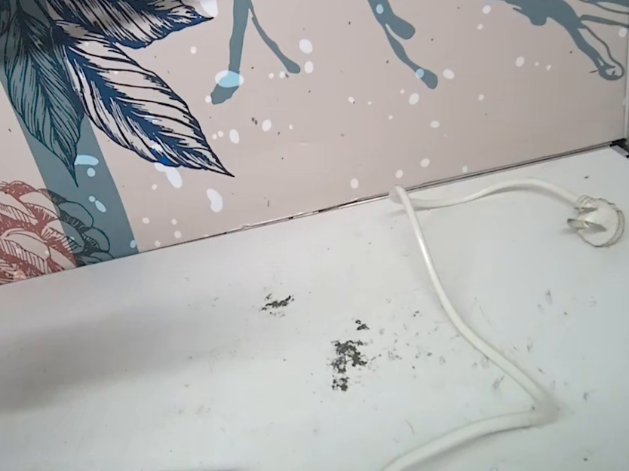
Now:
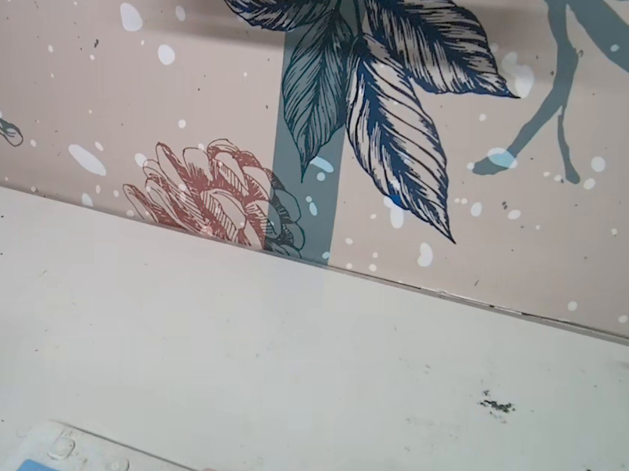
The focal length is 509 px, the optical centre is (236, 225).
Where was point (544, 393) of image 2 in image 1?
[323, 272]
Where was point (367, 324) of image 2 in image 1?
[161, 288]
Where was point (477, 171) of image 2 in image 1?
[216, 101]
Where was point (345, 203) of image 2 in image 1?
[124, 186]
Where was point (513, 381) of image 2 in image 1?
[294, 275]
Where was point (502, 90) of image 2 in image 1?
[195, 17]
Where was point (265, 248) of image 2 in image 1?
[77, 264]
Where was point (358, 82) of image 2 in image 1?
[75, 68]
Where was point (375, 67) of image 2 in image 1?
[82, 47]
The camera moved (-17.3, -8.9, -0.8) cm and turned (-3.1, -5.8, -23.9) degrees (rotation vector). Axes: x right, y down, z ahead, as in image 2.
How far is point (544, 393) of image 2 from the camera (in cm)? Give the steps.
In image 1: (323, 272)
Lens distortion: small, but non-square pixels can throw off triangulation
Estimated depth ≈ 45.9 cm
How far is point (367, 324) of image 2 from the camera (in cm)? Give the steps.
In image 1: (161, 288)
Lens distortion: small, but non-square pixels can throw off triangulation
Estimated depth ≈ 53.0 cm
